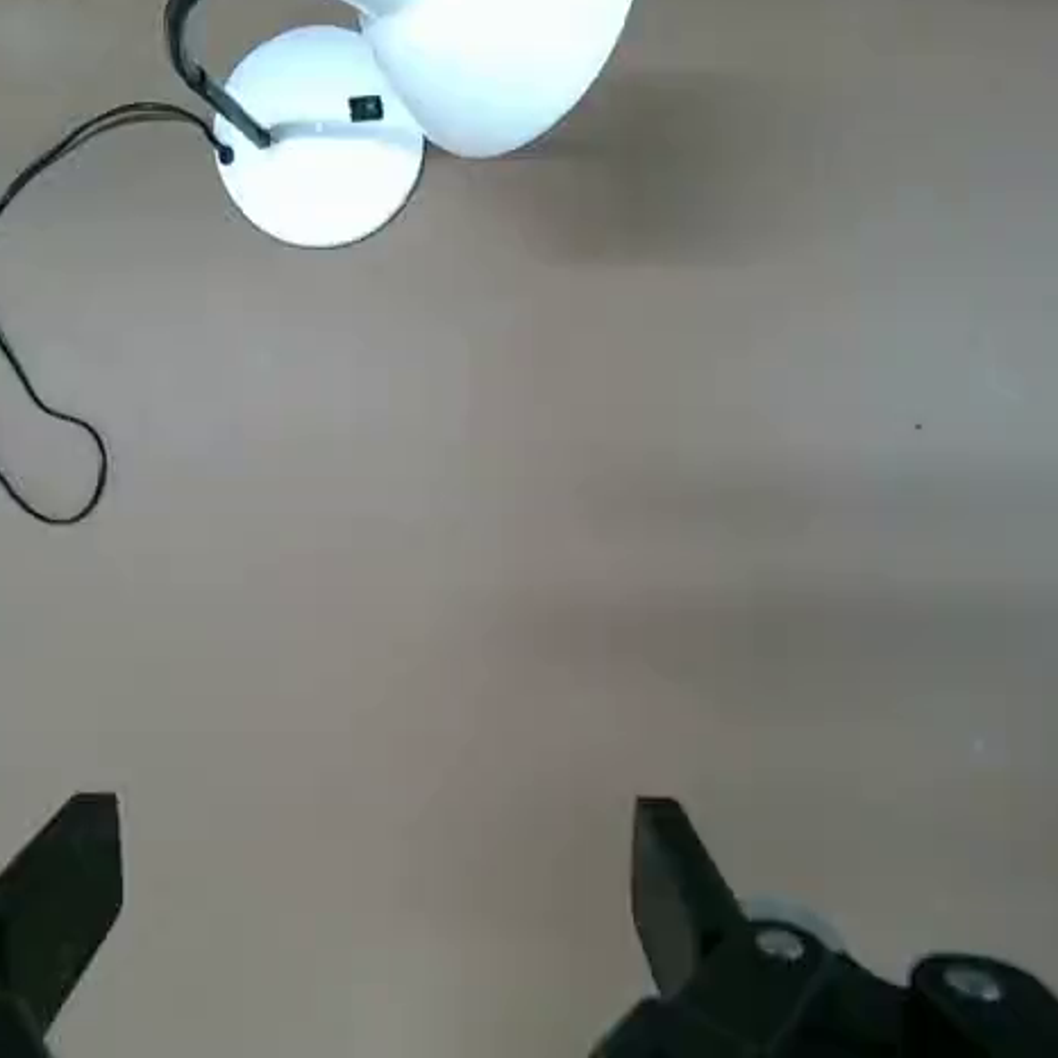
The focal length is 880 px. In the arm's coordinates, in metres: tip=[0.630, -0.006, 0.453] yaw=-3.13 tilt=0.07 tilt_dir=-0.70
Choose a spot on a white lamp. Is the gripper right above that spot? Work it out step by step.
White lamp: at (466, 60)
Where the gripper would land: (464, 546)
Gap right in the picture: about 0.011 m
Gap up in the picture: about 0.199 m
Picture right, in the arm's axes = (cos(yaw), sin(yaw)) = (cos(-3.13), sin(-3.13)) = (-1.000, -0.012)
Picture up, in the arm's axes = (-sin(yaw), cos(yaw)) = (0.012, -1.000)
Move = gap right * picture right + gap up * picture up = 0.011 * (-1.000, -0.012) + 0.199 * (0.012, -1.000) = (-0.009, -0.199) m
Target = tip + move = (0.630, -0.006) + (-0.009, -0.199) = (0.621, -0.205) m
Distance to move = sqrt((-0.009)^2 + (-0.199)^2) = 0.199 m
Lined up (within 0.02 m)? 0.199 >= 0.02, so no
